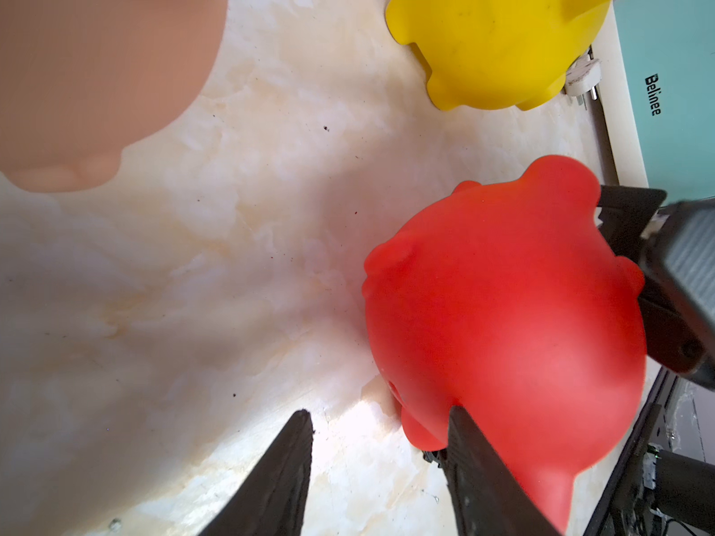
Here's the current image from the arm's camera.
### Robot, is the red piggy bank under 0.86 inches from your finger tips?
nope

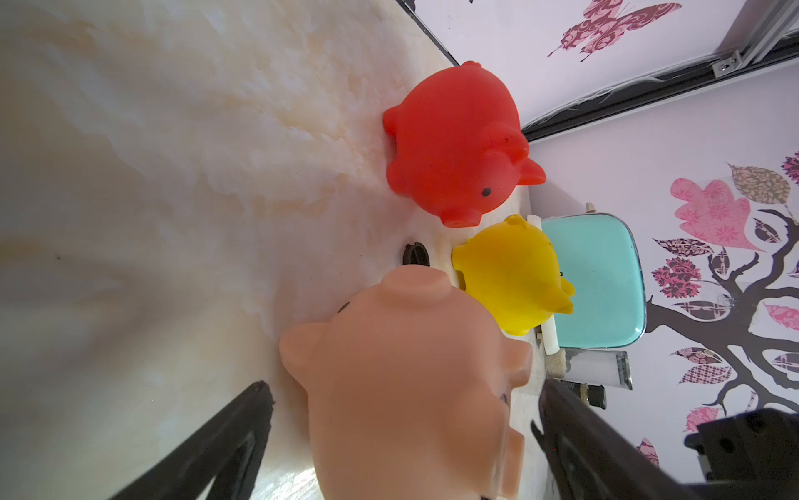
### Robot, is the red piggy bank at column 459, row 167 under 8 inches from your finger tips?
yep

